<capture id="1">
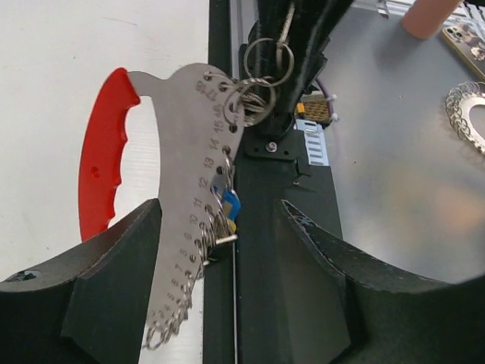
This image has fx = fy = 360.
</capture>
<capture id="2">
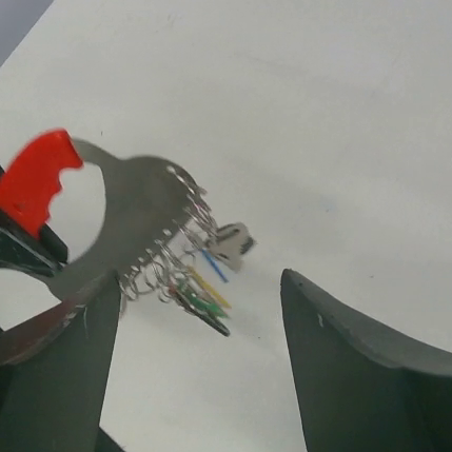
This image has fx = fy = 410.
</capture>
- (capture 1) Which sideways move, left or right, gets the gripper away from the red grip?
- Right.
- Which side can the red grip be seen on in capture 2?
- Left.
